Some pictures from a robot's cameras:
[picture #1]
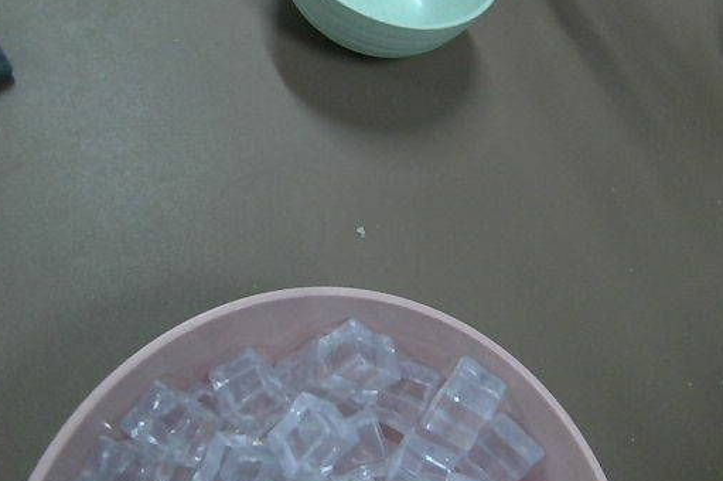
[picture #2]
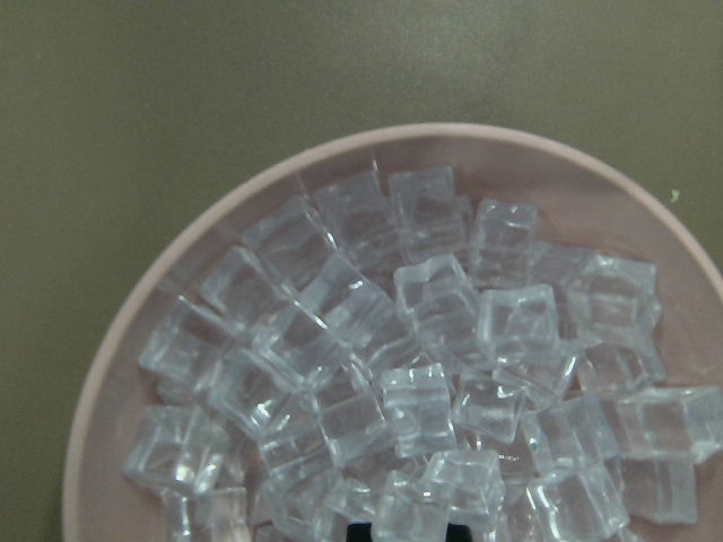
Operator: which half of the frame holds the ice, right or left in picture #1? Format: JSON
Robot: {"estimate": "left"}
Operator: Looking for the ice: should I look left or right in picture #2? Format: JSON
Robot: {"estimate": "right"}
